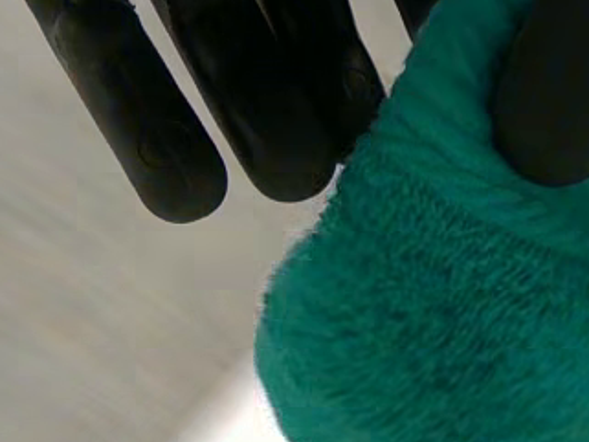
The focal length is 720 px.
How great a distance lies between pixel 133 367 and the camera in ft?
2.072

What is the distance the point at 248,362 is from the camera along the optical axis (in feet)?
2.157

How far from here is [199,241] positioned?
0.640 meters

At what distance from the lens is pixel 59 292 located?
0.608 meters

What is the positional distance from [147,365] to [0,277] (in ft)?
0.454

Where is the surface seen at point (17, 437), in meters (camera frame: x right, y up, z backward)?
(-0.222, -0.175, -0.609)

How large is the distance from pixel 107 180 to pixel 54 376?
16.6cm

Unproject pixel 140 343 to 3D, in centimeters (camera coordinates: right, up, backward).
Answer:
(-13.0, -10.4, -63.2)

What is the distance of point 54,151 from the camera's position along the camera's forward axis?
0.597 m

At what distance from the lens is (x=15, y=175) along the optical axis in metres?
0.590

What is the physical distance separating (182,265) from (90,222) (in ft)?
0.273

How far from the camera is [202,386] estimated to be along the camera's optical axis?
65.2cm

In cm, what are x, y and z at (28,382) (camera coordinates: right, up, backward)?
(-21.3, -13.0, -60.7)

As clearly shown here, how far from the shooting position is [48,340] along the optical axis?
1.998 ft

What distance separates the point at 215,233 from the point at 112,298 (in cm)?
10.0

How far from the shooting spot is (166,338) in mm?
638
